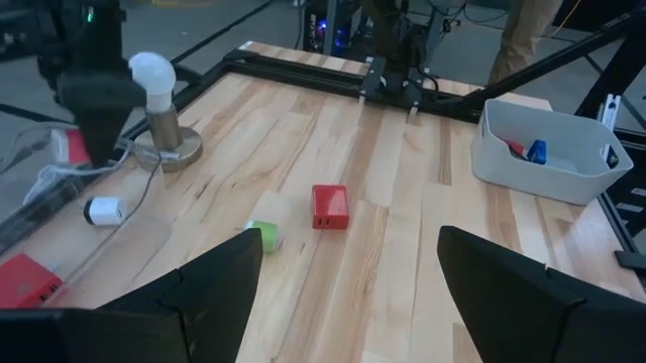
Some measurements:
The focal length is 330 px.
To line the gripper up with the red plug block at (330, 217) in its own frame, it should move 4 millimetres left and 128 millimetres down.
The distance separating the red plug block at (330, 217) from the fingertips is 313 millimetres.
